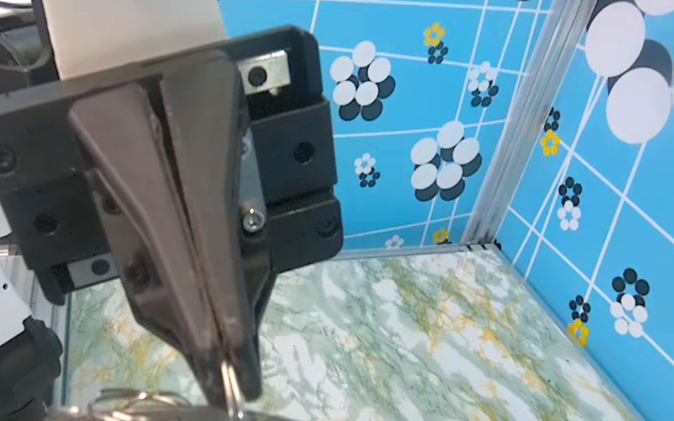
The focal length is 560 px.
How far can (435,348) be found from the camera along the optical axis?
649mm

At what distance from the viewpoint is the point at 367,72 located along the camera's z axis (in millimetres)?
825

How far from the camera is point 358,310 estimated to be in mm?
669

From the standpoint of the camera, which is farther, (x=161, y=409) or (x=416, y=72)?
(x=416, y=72)

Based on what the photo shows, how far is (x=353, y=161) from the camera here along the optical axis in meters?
0.893

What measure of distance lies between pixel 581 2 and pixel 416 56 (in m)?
0.228

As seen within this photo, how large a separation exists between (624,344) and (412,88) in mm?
424

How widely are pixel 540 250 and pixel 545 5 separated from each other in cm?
32.8

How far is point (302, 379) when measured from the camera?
59.0 centimetres

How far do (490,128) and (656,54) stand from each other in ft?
0.764

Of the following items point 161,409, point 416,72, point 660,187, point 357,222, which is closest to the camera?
point 161,409

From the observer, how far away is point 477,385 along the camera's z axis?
0.621 m

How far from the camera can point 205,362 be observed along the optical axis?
0.313ft

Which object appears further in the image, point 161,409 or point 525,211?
point 525,211

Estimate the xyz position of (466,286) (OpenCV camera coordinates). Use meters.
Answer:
(0.151, 0.089, 0.719)

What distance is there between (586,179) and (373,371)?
1.434 feet

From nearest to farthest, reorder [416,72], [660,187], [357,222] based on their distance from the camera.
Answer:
[660,187] → [416,72] → [357,222]

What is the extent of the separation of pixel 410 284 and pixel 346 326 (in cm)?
10.5

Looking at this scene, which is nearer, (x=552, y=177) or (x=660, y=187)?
(x=660, y=187)

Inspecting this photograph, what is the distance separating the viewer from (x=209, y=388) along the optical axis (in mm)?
104

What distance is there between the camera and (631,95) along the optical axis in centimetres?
80.6

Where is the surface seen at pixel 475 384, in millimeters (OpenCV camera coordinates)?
(141, 174, 621)

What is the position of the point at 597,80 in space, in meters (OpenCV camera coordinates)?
(0.343, -0.163, 0.843)
